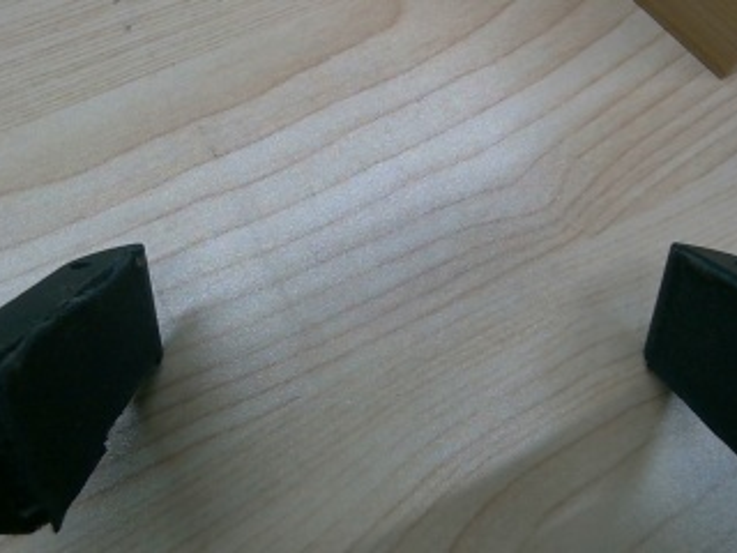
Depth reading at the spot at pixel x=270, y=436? 91 millimeters
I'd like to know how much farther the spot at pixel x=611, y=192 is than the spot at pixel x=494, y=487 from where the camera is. 23 millimeters
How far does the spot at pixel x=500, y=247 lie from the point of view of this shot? 106 millimeters
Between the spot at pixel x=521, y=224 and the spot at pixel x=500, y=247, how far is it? 8 millimeters
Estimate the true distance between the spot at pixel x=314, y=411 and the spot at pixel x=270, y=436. 9 millimeters
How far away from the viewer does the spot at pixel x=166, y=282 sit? 101 millimeters
